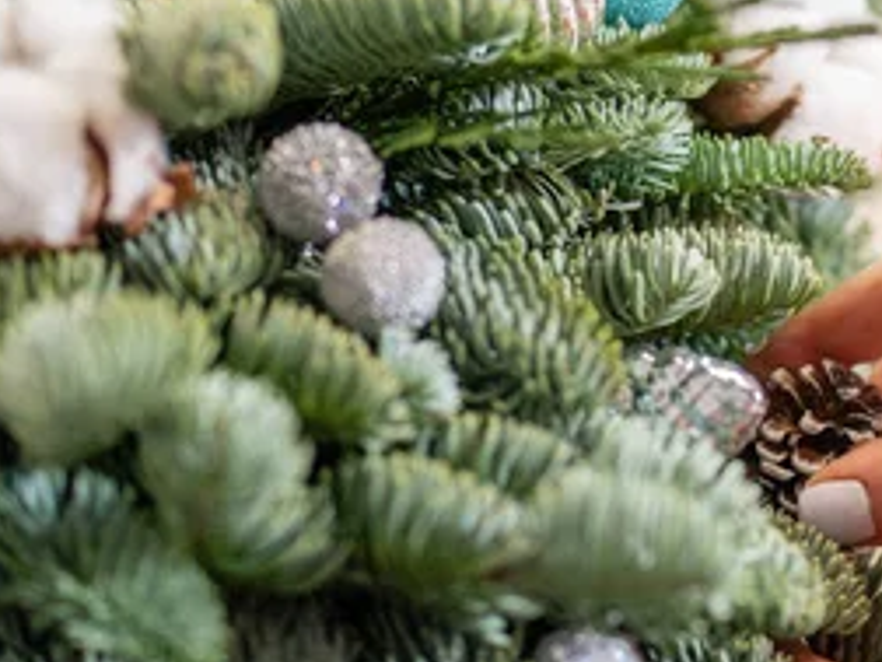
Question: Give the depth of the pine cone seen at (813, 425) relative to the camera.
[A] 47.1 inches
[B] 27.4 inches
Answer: [B]

